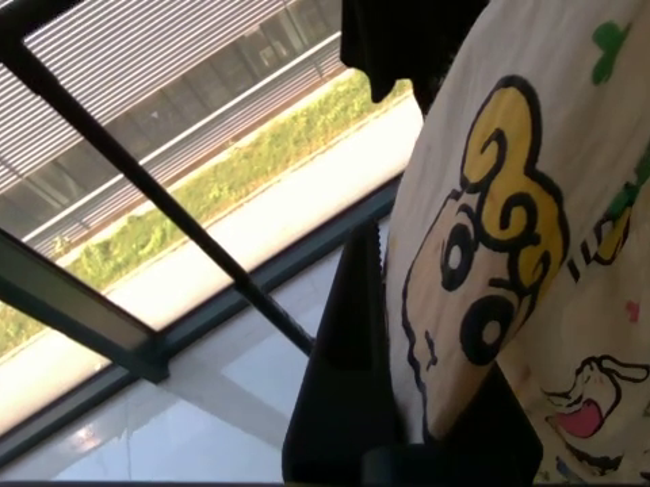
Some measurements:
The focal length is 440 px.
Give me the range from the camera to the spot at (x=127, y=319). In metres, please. The depth is 1.232m.
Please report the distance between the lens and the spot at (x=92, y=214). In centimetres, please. Its depth is about 116.3cm.
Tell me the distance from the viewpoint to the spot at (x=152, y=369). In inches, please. It's roughly 48.1in from the lens.
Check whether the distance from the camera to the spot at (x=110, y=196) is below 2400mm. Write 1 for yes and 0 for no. 1
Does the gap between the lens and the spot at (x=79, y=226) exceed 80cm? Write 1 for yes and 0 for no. 1
